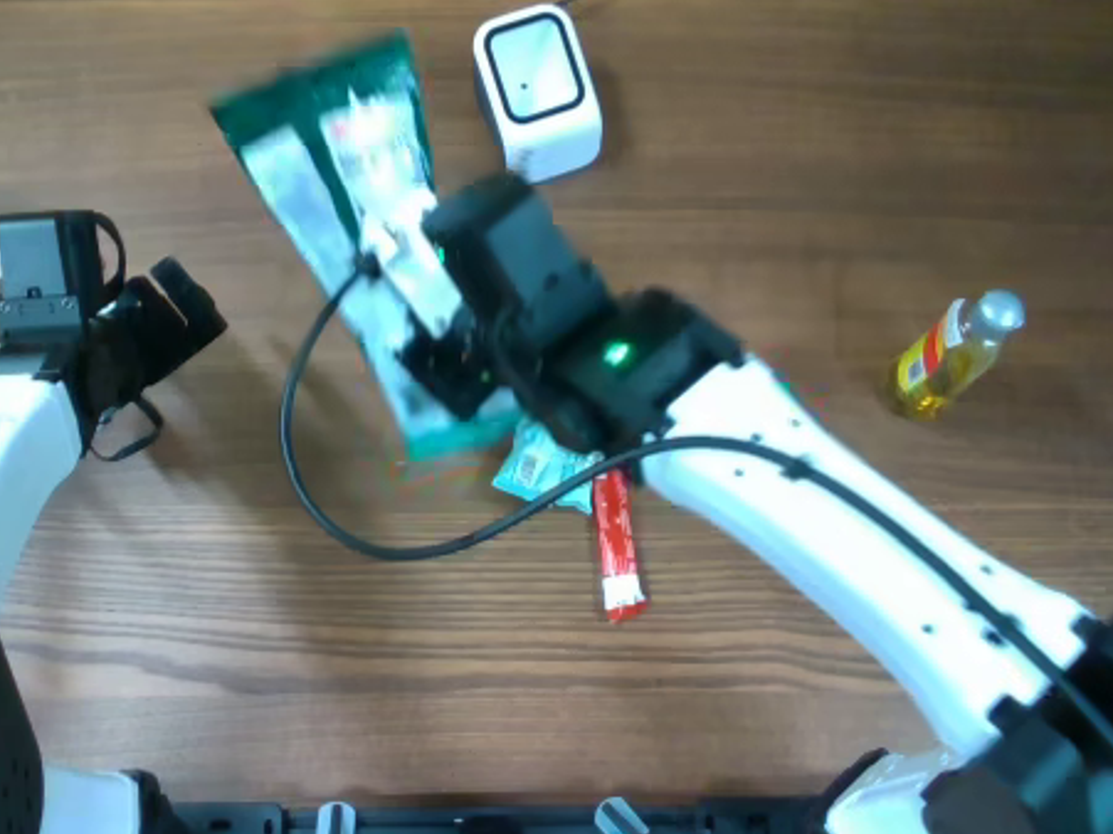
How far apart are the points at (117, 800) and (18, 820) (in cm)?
20.6
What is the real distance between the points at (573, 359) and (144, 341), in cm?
37.5
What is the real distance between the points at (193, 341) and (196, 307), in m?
0.028
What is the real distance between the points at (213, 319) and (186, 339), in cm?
2.8
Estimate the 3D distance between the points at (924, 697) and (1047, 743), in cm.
5.0
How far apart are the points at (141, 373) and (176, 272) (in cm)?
8.1
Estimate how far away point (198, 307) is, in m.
0.806
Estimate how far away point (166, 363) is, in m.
0.795
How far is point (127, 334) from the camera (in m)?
0.759
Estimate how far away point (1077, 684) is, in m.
0.467
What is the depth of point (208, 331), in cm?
80.9
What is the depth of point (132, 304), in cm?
78.8
